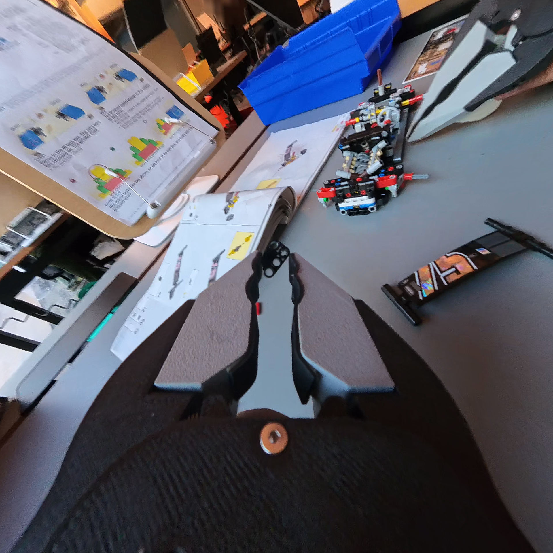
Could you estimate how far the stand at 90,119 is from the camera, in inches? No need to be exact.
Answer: 15 in.
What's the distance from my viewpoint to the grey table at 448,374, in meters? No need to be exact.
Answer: 0.15 m.
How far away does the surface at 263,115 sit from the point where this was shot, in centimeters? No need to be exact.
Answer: 59 cm.
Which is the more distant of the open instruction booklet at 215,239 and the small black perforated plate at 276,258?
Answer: The open instruction booklet.
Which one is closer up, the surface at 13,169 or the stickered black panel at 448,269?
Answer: The stickered black panel at 448,269.
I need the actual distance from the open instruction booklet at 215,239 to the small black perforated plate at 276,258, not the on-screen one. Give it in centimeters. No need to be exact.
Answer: 20 cm.
